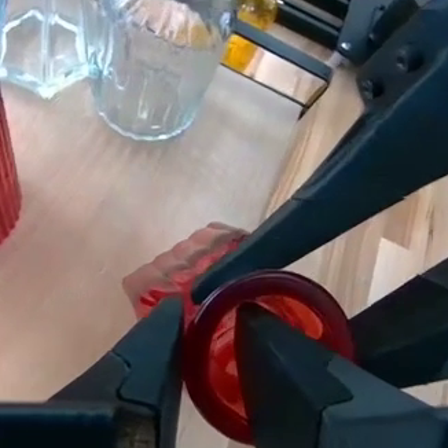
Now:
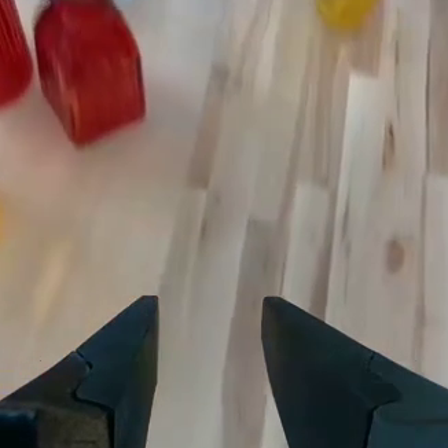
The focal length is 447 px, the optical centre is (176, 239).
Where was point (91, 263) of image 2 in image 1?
out of view
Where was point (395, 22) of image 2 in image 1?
[431, 192]
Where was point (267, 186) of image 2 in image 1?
hidden
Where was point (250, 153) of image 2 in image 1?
hidden
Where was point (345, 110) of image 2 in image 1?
[370, 282]
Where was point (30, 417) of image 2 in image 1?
on the gripper
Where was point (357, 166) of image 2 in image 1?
hidden
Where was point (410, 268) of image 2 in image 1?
out of view
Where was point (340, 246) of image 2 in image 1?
out of view
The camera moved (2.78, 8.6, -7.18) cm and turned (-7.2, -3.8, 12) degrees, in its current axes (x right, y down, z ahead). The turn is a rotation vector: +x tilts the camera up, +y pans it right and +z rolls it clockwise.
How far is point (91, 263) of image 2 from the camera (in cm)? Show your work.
Same point in image 1: out of view, so can't triangulate
Estimated depth ≈ 26.7 cm
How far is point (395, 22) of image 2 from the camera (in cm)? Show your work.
Same point in image 1: (431, 192)
Lens distortion: small
With the camera's turn undone = (431, 192) rotated by (7.2, 3.8, -12) degrees = (457, 72)
Shift in x = 457 − 395 = 62 px
Pixels from centre = 457 − 176 = 281 px
Depth = (focal length × move right − pixels from centre × move ahead) / shift = (447 × 2.78 − 281 × (-7.18)) / 62 = (1242.66 − (-2017.58)) / 62 = 3260.24 / 62 = 52.6 cm
